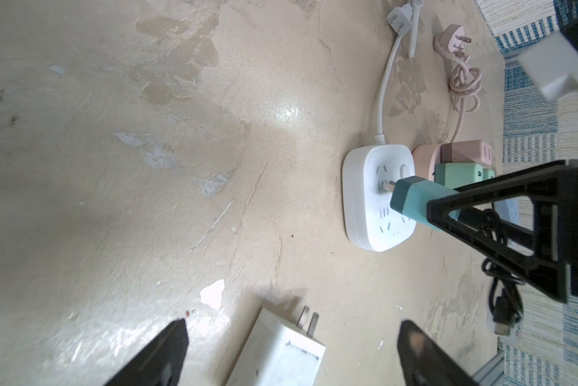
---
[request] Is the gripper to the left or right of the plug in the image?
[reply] Left.
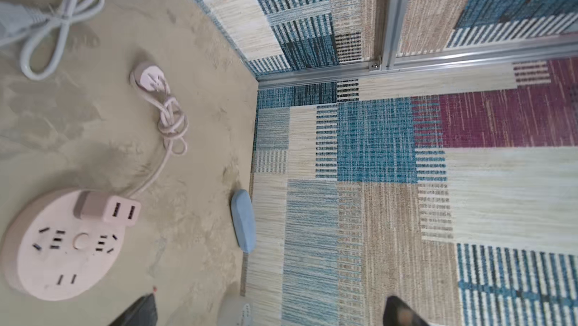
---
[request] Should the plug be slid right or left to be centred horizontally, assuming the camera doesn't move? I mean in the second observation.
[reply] Right.
